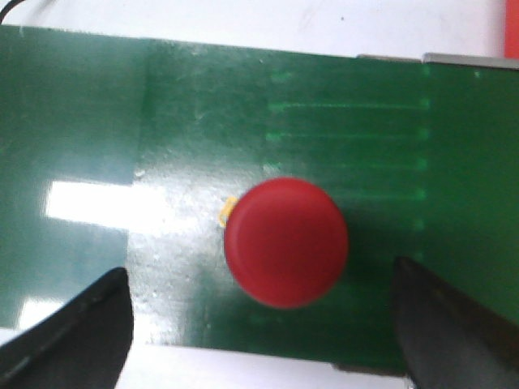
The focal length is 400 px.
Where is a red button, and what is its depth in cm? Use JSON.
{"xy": [285, 241], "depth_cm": 13.5}
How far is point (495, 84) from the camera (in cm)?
20.2
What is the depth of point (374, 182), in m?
0.198
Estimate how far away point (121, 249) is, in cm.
19.6
